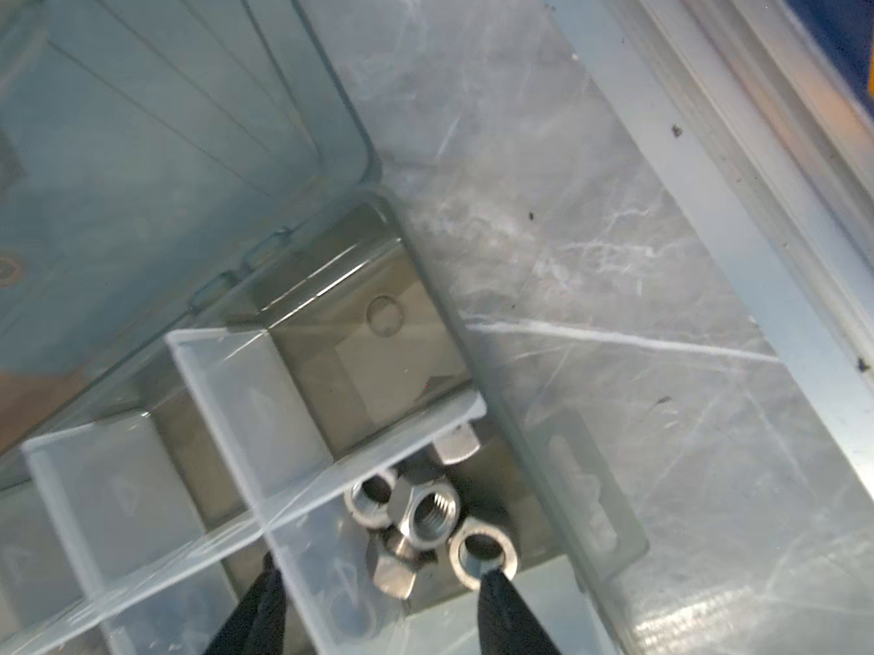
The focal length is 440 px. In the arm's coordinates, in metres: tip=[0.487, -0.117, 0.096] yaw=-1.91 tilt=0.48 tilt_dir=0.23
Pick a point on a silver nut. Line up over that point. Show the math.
Silver nut: pixel (423, 509)
Where the gripper would land: (433, 488)
Offset right in the image: about -0.004 m
Offset up in the image: about -0.008 m
Image right, in the arm's axes = (cos(yaw), sin(yaw)) = (cos(-1.91), sin(-1.91)) = (-0.333, -0.943)
Image up, in the arm's axes = (-sin(yaw), cos(yaw)) = (0.943, -0.333)
Move = offset right * image right + offset up * image up = -0.004 * (-0.333, -0.943) + (-0.008) * (0.943, -0.333) = (-0.006, 0.006) m
Target = tip + move = (0.487, -0.117) + (-0.006, 0.006) = (0.481, -0.111) m
Distance to move = sqrt((-0.006)^2 + 0.006^2) = 0.008 m
Lined up already (within 0.02 m)? 0.008 < 0.02, so yes
